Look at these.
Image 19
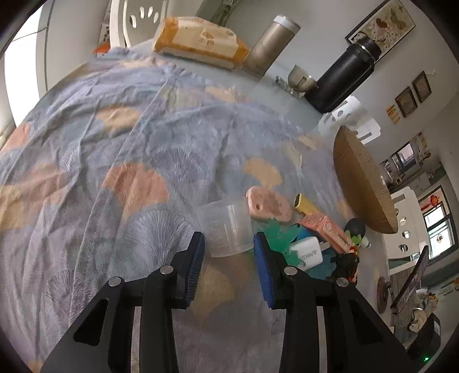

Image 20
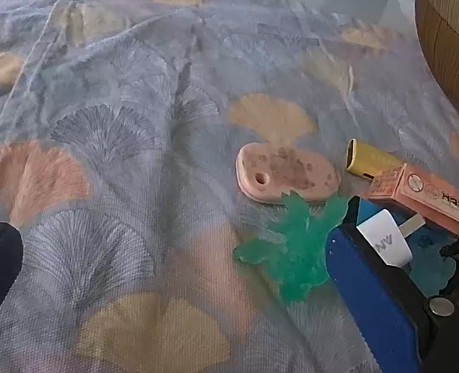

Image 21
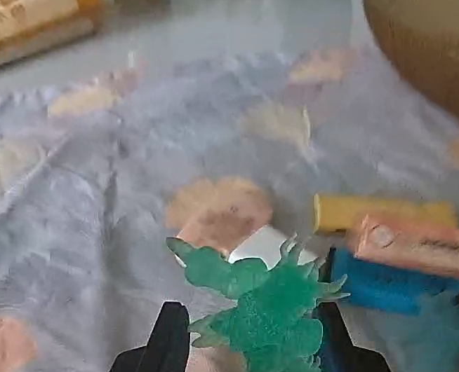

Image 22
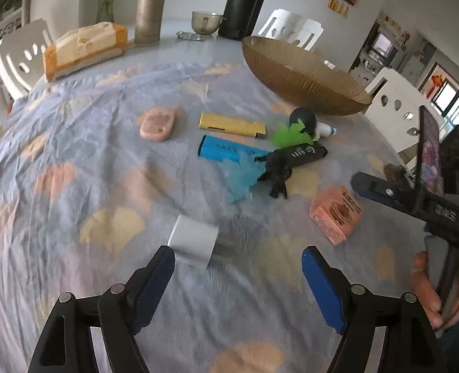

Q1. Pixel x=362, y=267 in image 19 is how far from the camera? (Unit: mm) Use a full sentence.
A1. The distance between the lens and pixel x=362, y=267 in image 19 is 229mm.

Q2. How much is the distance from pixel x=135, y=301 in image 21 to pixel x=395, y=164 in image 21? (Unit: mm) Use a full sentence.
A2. A string stretched from pixel x=135, y=301 in image 21 to pixel x=395, y=164 in image 21 would measure 180mm.

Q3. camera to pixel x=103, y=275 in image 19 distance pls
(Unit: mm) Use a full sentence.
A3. Pixel x=103, y=275 in image 19 sits 83mm from the camera.

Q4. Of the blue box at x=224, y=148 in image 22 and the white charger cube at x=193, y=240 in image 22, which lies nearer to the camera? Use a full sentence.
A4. Between the blue box at x=224, y=148 in image 22 and the white charger cube at x=193, y=240 in image 22, the one more in the foreground is the white charger cube.

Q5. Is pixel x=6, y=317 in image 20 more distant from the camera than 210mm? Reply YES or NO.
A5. NO

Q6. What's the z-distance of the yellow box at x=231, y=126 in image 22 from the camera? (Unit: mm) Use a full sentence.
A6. From where the picture was taken, the yellow box at x=231, y=126 in image 22 is about 225mm away.

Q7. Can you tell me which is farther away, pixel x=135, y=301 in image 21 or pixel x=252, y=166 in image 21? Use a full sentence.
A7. In terms of distance to the camera, between pixel x=135, y=301 in image 21 and pixel x=252, y=166 in image 21 the larger belongs to pixel x=252, y=166 in image 21.

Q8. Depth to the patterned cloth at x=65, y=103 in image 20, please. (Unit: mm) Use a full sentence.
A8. From where the picture was taken, the patterned cloth at x=65, y=103 in image 20 is about 182mm away.

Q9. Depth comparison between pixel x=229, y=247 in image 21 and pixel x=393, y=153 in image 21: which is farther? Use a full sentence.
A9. Of pixel x=229, y=247 in image 21 and pixel x=393, y=153 in image 21, the one with the larger depth is pixel x=393, y=153 in image 21.

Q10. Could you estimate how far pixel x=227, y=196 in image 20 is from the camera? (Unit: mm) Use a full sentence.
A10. In camera coordinates, pixel x=227, y=196 in image 20 has a depth of 182mm.

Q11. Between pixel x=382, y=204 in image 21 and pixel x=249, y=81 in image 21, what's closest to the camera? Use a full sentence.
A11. Between pixel x=382, y=204 in image 21 and pixel x=249, y=81 in image 21, the one that comes first in depth is pixel x=382, y=204 in image 21.

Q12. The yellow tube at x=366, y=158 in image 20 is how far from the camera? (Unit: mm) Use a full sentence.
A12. The camera depth at the yellow tube at x=366, y=158 in image 20 is 214mm.

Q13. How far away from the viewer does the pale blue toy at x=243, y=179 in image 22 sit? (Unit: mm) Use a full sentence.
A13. As far as I can tell, the pale blue toy at x=243, y=179 in image 22 is 175mm from the camera.

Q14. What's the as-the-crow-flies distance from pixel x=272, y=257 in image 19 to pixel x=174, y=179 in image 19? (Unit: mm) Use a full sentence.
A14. The distance separating pixel x=272, y=257 in image 19 and pixel x=174, y=179 in image 19 is roughly 99mm.

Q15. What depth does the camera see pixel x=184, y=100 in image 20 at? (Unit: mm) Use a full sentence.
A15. In camera coordinates, pixel x=184, y=100 in image 20 has a depth of 210mm.

